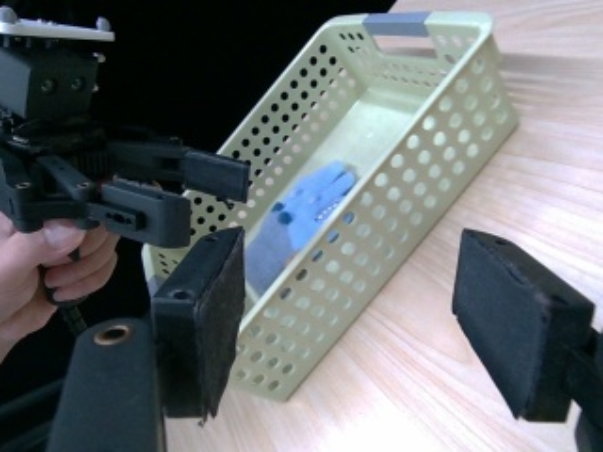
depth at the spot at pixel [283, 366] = 10.9 in
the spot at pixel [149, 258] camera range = 14.7 in
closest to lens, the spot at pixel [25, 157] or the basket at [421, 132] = The spot at pixel [25, 157]
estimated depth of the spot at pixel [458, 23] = 10.2 in
